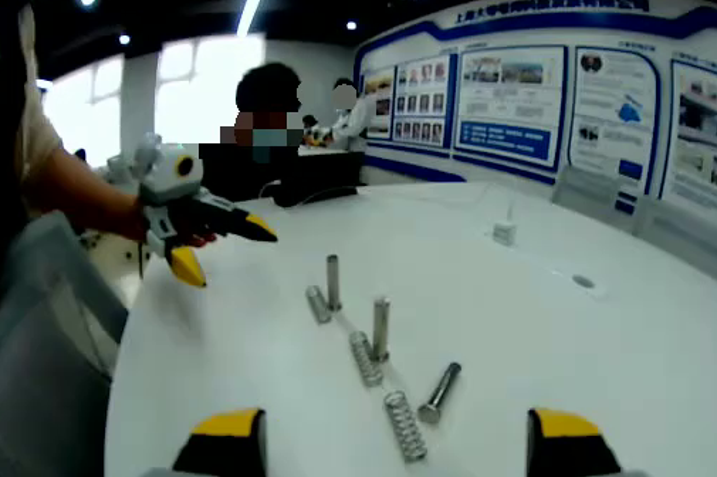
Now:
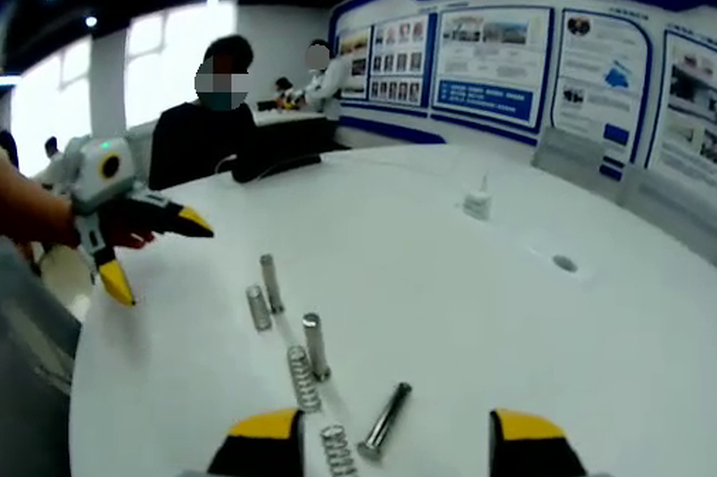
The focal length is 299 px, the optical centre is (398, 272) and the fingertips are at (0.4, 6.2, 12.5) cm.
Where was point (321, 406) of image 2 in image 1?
[382, 381]
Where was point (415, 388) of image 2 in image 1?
[462, 368]
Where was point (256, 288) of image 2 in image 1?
[315, 288]
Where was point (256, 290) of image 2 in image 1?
[315, 289]
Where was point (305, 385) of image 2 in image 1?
[368, 364]
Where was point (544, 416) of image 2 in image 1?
[580, 415]
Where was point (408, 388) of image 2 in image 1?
[458, 367]
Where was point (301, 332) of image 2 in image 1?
[364, 321]
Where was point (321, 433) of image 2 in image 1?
[385, 402]
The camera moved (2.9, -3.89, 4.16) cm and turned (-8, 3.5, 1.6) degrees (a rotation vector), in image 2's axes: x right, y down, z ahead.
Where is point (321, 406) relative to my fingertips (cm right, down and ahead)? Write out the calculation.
In image 1: (382, 381)
Lens distortion: too large to triangulate
Depth ~ 18.6 cm
Right of the camera ~ -5.3 cm
Down from the camera ~ 9.2 cm
From the fingertips = (right, down, depth) - fingertips = (-5.3, 9.2, 18.6) - (0.4, 6.2, 12.5) = (-5.7, 3.0, 6.1) cm
Would closing now pinch that exact spot? no
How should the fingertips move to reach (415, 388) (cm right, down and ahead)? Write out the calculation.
In image 1: (462, 368)
Lens distortion: small
With the camera's turn undone = (462, 368) rotated by (8, -3.5, -1.6) degrees = (443, 321)
Shift in y = 321 - 388 = -67 px
Pixels from centre = 321 - 272 = 49 px
Depth = (focal length * move down - pixels from centre * move ahead) / shift = (299 * (-3.89) - 49 * 4.16) / (-67) = (-1163.11 - 203.84) / (-67) = -1366.95 / (-67) = 20.4 cm
Right of the camera ~ 1.2 cm
Down from the camera ~ 8.3 cm
From the fingertips = (right, down, depth) - fingertips = (1.2, 8.3, 20.4) - (0.4, 6.2, 12.5) = (0.8, 2.1, 7.9) cm
Would closing now pinch that exact spot? no
